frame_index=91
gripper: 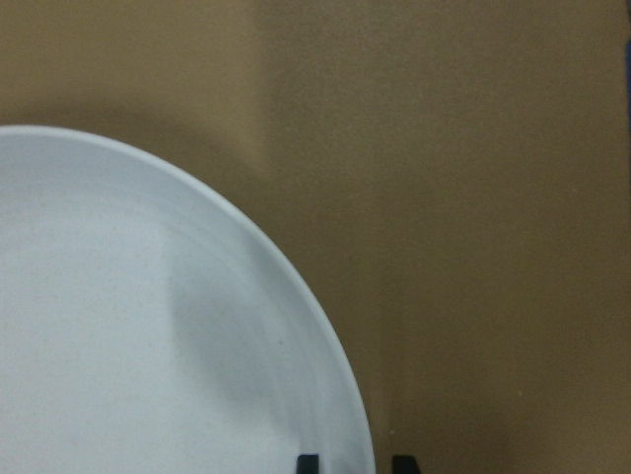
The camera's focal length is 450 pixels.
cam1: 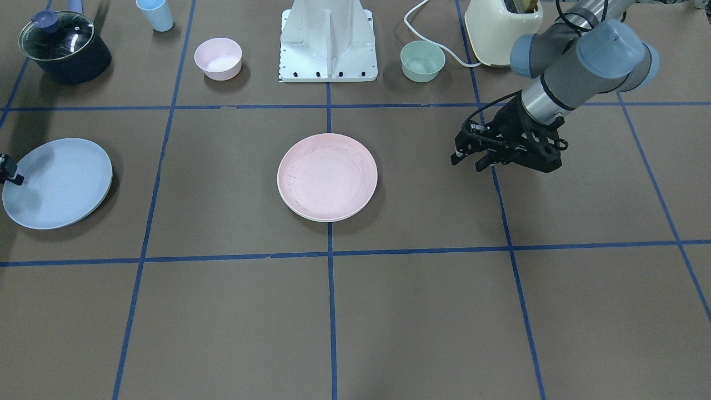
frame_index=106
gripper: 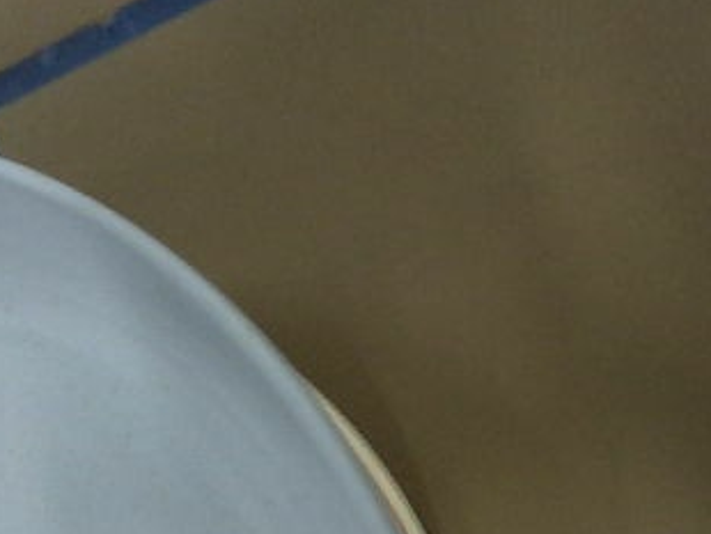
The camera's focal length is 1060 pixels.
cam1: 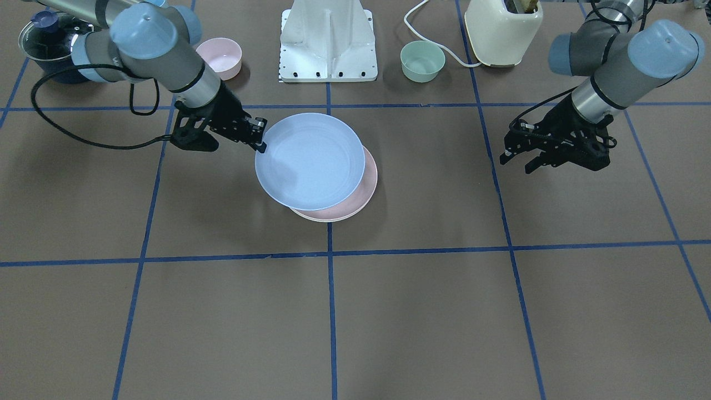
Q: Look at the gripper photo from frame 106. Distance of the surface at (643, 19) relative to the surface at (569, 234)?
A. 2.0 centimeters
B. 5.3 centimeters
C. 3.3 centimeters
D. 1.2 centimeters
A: B
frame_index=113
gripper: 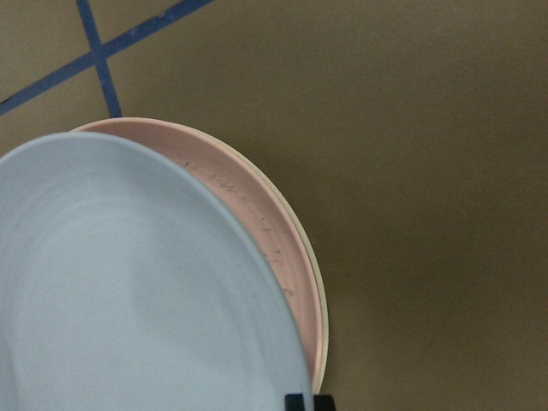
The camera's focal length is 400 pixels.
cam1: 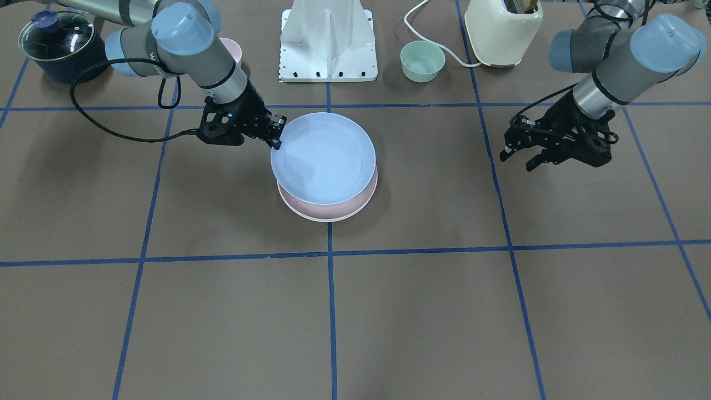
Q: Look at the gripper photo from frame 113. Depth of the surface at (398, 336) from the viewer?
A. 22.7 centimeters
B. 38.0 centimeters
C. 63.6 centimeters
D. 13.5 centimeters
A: A
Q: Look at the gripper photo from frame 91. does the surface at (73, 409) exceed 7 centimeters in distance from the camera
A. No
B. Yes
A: B
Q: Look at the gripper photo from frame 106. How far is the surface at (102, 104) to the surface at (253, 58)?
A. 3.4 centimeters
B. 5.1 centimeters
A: B
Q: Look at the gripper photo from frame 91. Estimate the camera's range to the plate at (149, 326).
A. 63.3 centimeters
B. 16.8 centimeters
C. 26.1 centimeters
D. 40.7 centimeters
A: B
